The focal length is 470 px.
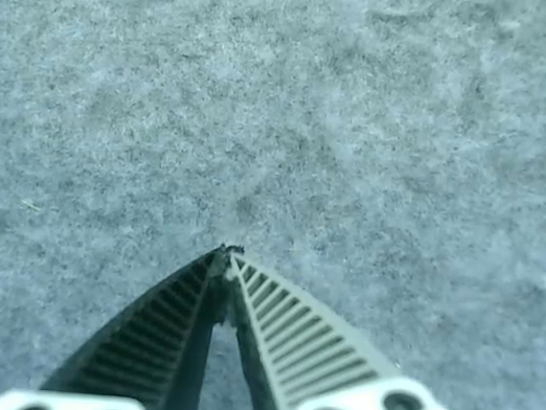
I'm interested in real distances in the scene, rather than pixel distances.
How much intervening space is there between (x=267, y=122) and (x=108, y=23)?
0.06m

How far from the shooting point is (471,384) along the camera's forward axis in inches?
5.70

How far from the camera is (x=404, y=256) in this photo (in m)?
0.15

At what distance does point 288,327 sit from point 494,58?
12.3 cm

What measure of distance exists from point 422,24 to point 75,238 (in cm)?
13.5

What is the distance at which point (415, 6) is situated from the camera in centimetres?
16.4

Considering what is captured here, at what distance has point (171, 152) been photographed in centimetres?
15.1

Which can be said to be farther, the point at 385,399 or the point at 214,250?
the point at 214,250

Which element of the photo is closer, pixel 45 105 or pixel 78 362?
pixel 78 362

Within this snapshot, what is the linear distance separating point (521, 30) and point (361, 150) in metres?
0.07

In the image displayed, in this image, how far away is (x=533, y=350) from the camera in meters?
0.15

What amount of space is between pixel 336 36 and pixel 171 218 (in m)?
0.08

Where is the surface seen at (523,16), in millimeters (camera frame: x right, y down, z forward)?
(87, -66, 166)

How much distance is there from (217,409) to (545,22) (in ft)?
0.55

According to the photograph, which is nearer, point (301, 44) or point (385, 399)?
point (385, 399)

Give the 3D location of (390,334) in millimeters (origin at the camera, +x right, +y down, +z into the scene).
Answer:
(35, 39, 146)

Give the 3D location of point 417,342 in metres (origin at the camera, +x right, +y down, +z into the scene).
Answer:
(0.044, 0.041, 0.146)

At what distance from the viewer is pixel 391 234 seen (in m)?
0.15

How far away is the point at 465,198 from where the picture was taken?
154 millimetres

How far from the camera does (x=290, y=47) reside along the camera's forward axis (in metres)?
0.16

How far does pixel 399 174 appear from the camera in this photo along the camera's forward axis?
0.506 feet
